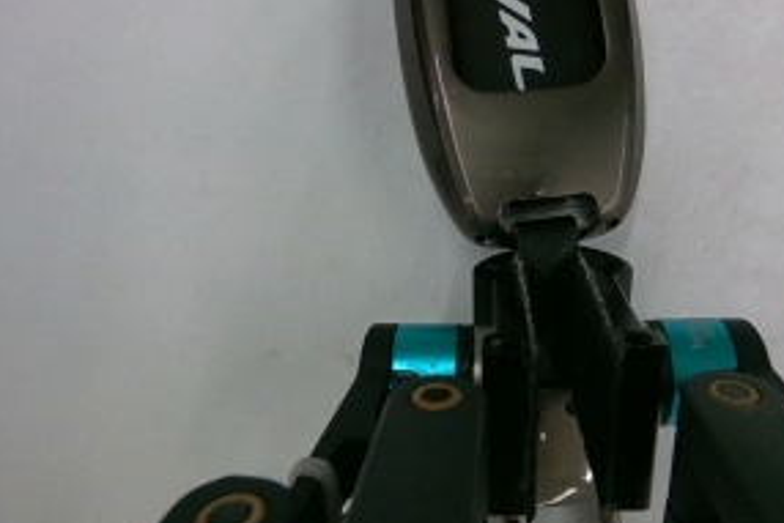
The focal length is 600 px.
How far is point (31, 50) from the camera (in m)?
0.116
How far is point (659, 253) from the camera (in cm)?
11.6
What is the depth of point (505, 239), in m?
0.090
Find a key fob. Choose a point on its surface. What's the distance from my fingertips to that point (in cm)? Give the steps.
Where the fingertips would meet: pixel (532, 324), depth ≈ 11.2 cm
Key fob: pixel (516, 17), depth ≈ 8.9 cm
Forward = object depth - fingertip depth = 8.9 - 11.2 = -2.3 cm
Right of the fingertips ≈ -0.4 cm
Down from the fingertips ≈ -4.8 cm
Distance = sqrt(forward^2 + right^2 + down^2) = sqrt((-2.3)^2 + (-0.4)^2 + (-4.8)^2) = 5.3 cm
